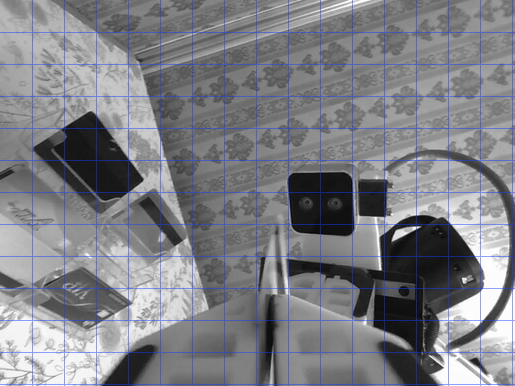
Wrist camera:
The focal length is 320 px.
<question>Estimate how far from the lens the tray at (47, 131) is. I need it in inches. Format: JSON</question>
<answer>{"answer_in": 9.4}</answer>
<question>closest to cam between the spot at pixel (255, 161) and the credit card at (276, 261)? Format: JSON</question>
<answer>{"answer": "credit card at (276, 261)"}</answer>
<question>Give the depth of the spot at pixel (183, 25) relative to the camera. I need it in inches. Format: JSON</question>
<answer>{"answer_in": 26.3}</answer>
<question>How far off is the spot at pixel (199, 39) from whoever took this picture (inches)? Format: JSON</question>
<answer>{"answer_in": 28.2}</answer>
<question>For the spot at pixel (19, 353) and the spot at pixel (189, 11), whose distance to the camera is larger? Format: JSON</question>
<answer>{"answer": "spot at pixel (189, 11)"}</answer>
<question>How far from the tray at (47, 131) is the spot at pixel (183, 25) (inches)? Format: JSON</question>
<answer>{"answer_in": 20.8}</answer>
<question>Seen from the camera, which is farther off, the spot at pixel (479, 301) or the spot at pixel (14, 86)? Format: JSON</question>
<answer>{"answer": "spot at pixel (479, 301)"}</answer>
